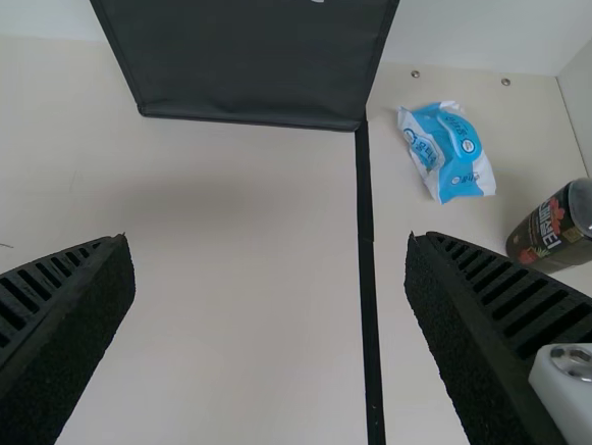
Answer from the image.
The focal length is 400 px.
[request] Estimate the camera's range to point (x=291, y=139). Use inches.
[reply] 21 inches
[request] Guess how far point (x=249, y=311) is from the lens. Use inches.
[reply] 17 inches
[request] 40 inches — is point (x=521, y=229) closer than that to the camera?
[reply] yep
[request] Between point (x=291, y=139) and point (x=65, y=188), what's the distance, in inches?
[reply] 11 inches
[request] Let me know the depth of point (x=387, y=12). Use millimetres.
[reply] 385 millimetres
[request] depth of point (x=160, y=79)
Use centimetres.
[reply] 47 centimetres
